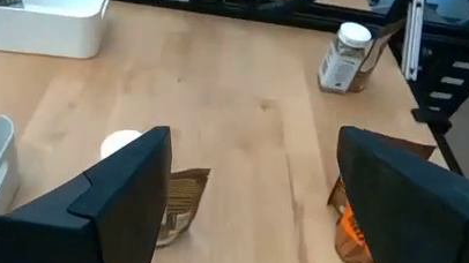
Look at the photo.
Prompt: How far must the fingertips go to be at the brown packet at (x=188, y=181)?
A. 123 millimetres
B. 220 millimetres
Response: B

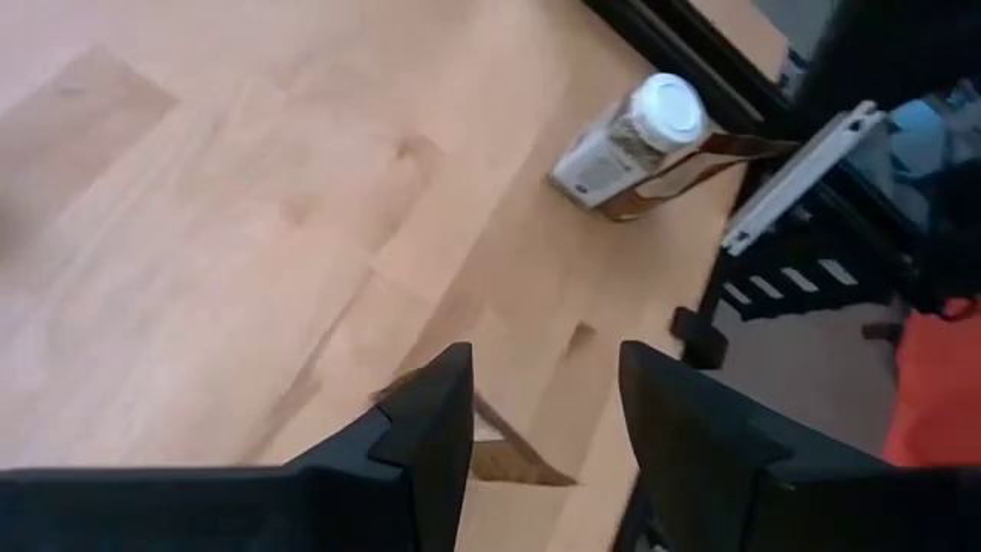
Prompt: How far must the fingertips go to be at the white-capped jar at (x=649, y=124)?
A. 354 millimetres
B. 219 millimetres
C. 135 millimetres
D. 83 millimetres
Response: B

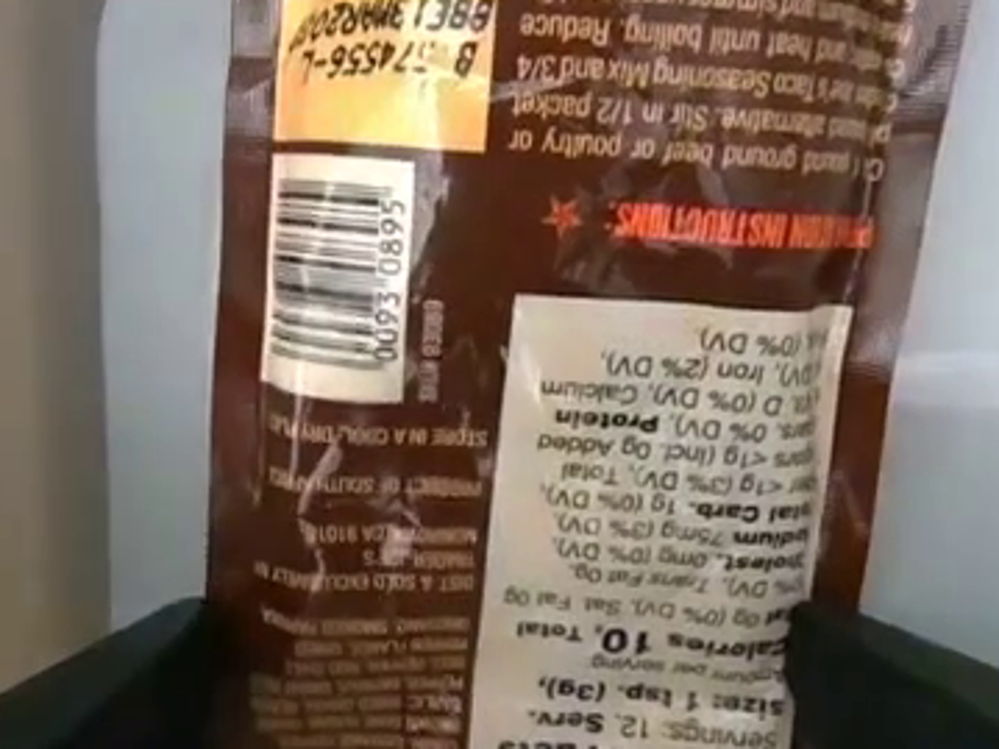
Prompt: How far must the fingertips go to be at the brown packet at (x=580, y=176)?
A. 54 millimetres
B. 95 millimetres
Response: A

